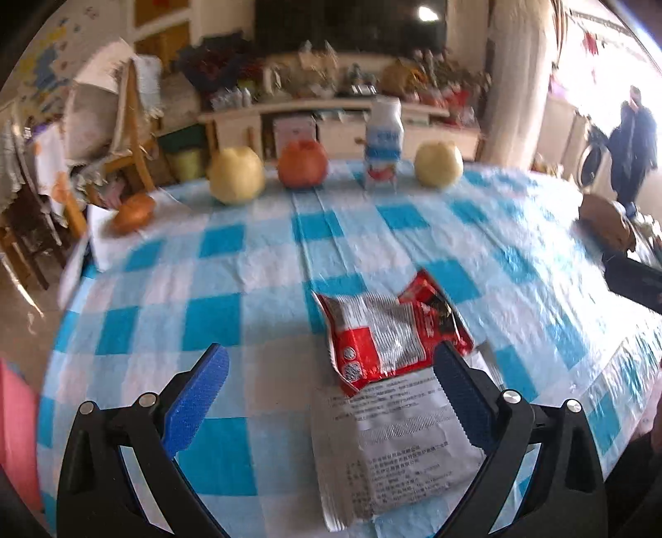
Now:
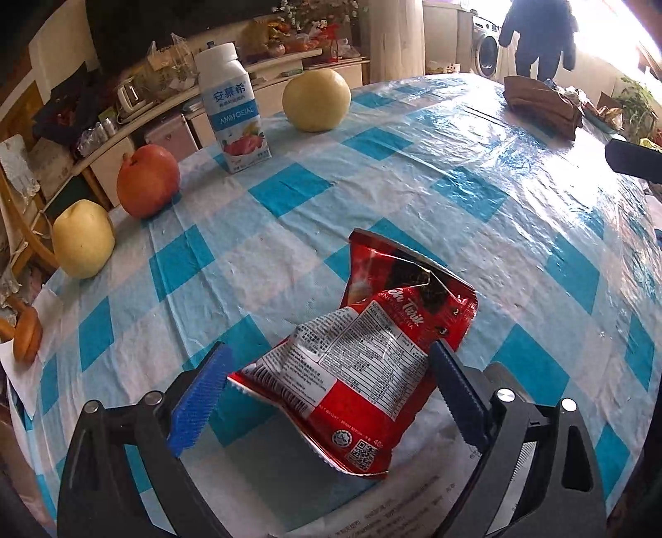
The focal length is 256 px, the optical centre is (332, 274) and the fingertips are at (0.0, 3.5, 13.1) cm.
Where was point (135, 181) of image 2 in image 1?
[301, 160]
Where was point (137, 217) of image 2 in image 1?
[284, 184]
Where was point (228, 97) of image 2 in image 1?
[386, 140]
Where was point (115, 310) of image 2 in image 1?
[252, 233]
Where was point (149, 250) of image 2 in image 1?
[291, 210]
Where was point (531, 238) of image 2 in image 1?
[543, 307]
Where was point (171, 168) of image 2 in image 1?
[325, 165]
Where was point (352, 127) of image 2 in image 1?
[455, 193]
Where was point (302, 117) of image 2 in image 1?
[424, 173]
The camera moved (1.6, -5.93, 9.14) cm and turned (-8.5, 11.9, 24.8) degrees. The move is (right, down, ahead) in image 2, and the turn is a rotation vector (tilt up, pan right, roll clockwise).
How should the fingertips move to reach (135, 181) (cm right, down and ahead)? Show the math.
Same point in image 1: (301, 160)
Lens distortion: too large to triangulate
Estimated depth ≈ 17.9 cm
Right of the camera ≈ -19.1 cm
Down from the camera ≈ -8.9 cm
From the fingertips = (right, down, depth) − fingertips = (-19.1, -8.9, 17.9) − (0.0, 3.5, 13.1) = (-19.1, -12.4, 4.8) cm
If I closed now, would that point be between the fingertips? no
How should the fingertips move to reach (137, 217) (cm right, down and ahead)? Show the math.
Same point in image 1: (284, 184)
Lens distortion: too large to triangulate
Estimated depth ≈ 20.5 cm
Right of the camera ≈ -20.5 cm
Down from the camera ≈ -5.9 cm
From the fingertips = (right, down, depth) − fingertips = (-20.5, -5.9, 20.5) − (0.0, 3.5, 13.1) = (-20.5, -9.4, 7.4) cm
If I closed now, would that point be between the fingertips? no
